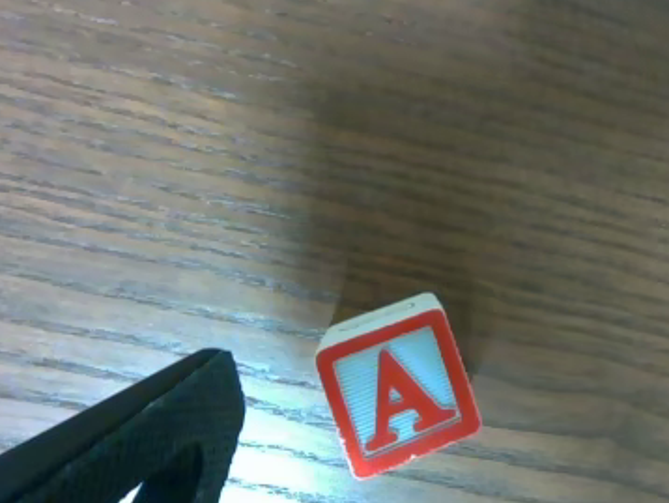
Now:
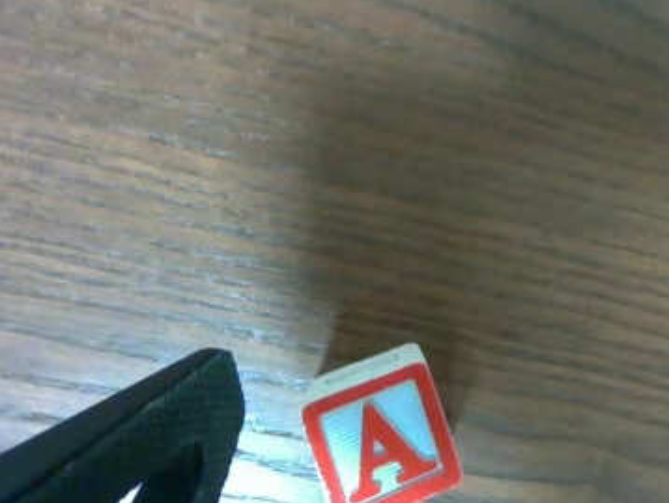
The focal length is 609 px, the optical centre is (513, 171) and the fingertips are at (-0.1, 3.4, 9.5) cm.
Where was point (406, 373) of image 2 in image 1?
[423, 319]
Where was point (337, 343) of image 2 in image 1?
[350, 292]
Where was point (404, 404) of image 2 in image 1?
[421, 351]
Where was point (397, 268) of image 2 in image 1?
[412, 216]
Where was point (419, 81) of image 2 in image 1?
[433, 22]
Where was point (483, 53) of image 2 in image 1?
out of view
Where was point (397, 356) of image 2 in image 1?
[413, 304]
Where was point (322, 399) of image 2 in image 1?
[336, 345]
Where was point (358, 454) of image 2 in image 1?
[374, 401]
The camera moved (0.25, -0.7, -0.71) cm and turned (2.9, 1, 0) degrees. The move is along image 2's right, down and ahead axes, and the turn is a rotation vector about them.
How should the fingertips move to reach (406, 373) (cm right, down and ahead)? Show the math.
In image 1: (423, 319)
Lens distortion: small
Corrected for the turn = (423, 319) rotated by (-2.9, -1, 0) degrees = (411, 353)
Shift in y = 353 − 373 = -20 px
Pixels from centre = 353 − 171 = 182 px
Depth = (focal length × move down − pixels from centre × move ahead) / shift = (609 × (-0.7) − 182 × (-0.71)) / (-20) = (-426.3 − (-129.22)) / (-20) = -297.08 / (-20) = 14.9 cm
Right of the camera = (x − centre x) × depth / focal length = (406 − 513) × 14.9 / 609 = -2.6 cm
Down from the camera = (y − centre y) × depth / focal length = (373 − 171) × 14.9 / 609 = 4.9 cm
From the fingertips = (right, down, depth) − fingertips = (-2.6, 4.9, 14.9) − (-0.1, 3.4, 9.5) = (-2.5, 1.5, 5.4) cm
Would closing now pinch that exact spot? no
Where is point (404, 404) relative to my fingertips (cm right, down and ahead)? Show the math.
In image 1: (421, 351)
Lens distortion: small, but the parallax is too slight for a reliable depth
Depth ≈ 13.9 cm
Right of the camera = (x − centre x) × depth / focal length = (404 − 513) × 13.9 / 609 = -2.5 cm
Down from the camera = (y − centre y) × depth / focal length = (404 − 171) × 13.9 / 609 = 5.3 cm
From the fingertips = (right, down, depth) − fingertips = (-2.5, 5.3, 13.9) − (-0.1, 3.4, 9.5) = (-2.4, 1.9, 4.4) cm
Would closing now pinch that exact spot? no
